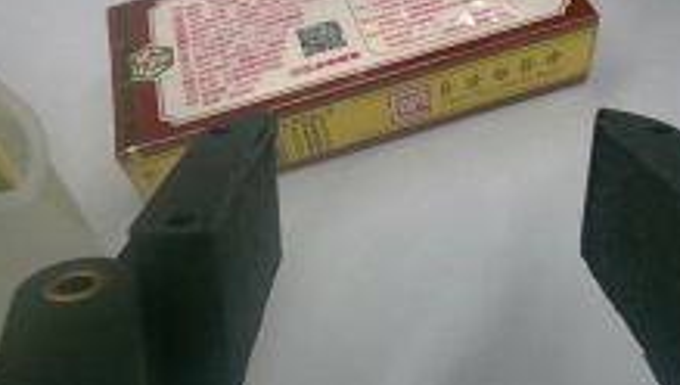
The range from the camera to pixel <274, 315> is 156 millimetres.
In the depth comparison of pixel <479, 318> and pixel <69, 178>, the closer one is pixel <479, 318>.
The estimated depth of pixel <200, 20> from the camera is 185 millimetres.
Measured from the camera, the closer of pixel <153, 38> and pixel <575, 324> is pixel <575, 324>.
The camera is separated from pixel <417, 321> by 149 millimetres.
The real-world distance between pixel <479, 318> and pixel <69, 178> is approximately 118 millimetres.
Between pixel <153, 38> and pixel <417, 321>, the distance is 102 millimetres.
A string stretched from pixel <575, 324> to pixel <274, 315> would measure 67 millimetres.
